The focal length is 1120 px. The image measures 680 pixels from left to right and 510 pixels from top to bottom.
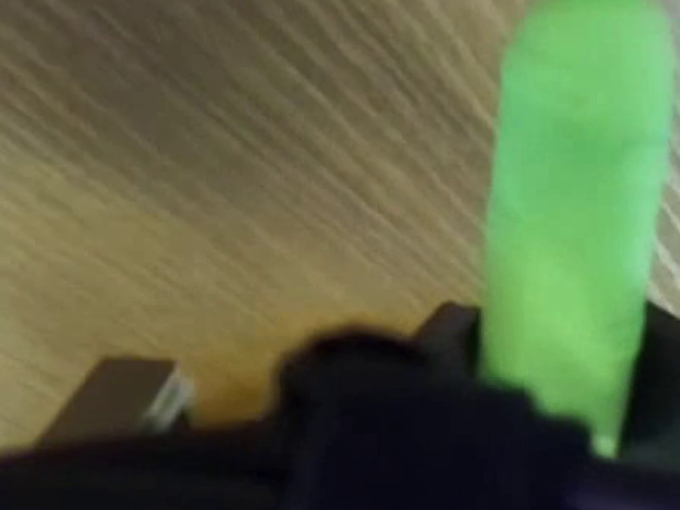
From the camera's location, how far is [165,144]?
19.3 cm

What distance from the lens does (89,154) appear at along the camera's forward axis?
7.48 inches

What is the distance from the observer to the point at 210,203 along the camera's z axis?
0.206 meters

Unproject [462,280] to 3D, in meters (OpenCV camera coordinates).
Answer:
(0.027, 0.005, 0.245)

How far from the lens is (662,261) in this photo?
265 millimetres

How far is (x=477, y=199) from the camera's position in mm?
228

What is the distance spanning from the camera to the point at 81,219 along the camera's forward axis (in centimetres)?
19.9

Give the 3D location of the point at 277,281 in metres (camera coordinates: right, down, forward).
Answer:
(-0.013, 0.005, 0.227)

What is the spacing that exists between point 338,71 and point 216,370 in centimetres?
7.8

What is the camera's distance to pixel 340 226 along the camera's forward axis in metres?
0.222

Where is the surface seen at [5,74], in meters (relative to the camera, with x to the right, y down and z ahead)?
(-0.052, -0.028, 0.174)

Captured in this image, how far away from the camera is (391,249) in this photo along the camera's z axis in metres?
0.231

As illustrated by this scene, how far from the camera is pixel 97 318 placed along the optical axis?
219 mm
